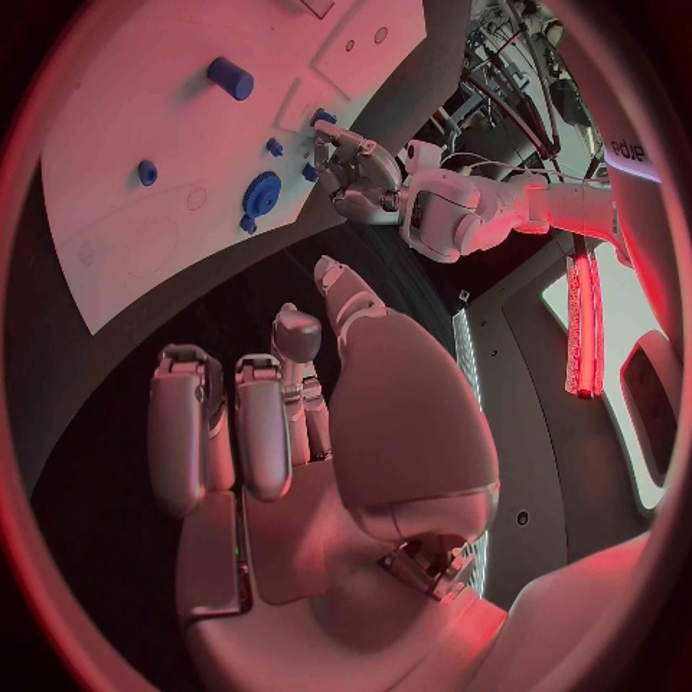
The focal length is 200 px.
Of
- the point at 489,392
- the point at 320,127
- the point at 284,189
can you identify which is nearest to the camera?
the point at 320,127

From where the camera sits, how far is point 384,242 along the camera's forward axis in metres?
1.903

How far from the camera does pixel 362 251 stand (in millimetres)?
1464

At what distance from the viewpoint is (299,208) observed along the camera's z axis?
1.180 ft

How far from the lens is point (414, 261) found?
8.009 ft

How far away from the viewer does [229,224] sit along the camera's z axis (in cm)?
22.3

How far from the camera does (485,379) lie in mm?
1523

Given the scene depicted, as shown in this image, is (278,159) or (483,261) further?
(483,261)

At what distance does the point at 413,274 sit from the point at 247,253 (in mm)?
2185

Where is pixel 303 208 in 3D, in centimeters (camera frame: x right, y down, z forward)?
(-8.1, -24.0, 38.1)

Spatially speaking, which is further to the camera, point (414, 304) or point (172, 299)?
point (414, 304)

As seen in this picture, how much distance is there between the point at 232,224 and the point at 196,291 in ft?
0.368

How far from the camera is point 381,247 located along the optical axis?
1798 millimetres

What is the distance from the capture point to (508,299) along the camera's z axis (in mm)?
1836

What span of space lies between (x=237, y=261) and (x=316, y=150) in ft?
0.686

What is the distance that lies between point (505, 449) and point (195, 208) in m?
1.732

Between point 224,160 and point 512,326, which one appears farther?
point 512,326

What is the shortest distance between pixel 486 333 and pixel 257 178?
2404 millimetres

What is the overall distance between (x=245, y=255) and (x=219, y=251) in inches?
3.16

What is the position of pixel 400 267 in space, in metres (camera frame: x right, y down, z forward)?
(0.633, -0.668, 1.958)

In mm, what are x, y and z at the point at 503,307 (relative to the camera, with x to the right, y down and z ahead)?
(1948, -361, 1824)

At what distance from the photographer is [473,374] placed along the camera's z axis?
1683mm

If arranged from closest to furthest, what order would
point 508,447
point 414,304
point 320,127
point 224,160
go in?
point 224,160
point 320,127
point 508,447
point 414,304
